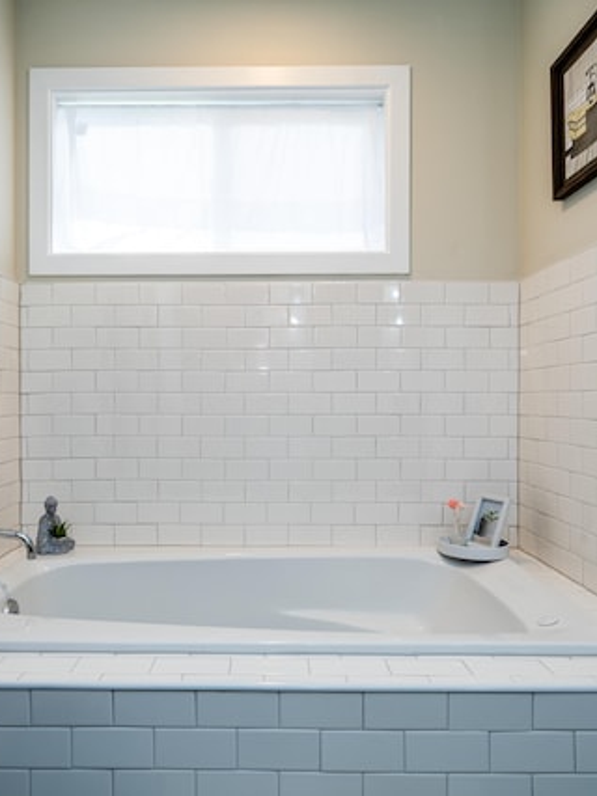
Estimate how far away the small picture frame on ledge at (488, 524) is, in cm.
197.3
